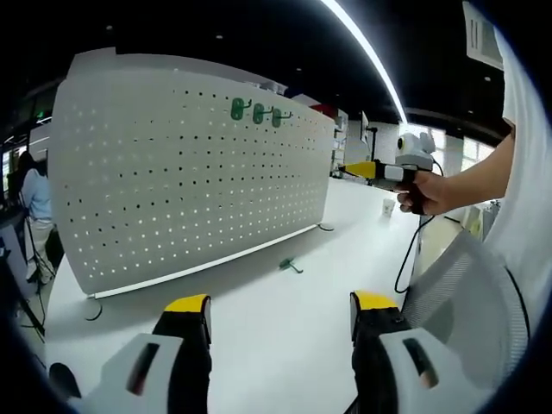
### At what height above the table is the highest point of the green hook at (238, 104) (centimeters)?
33.2 cm

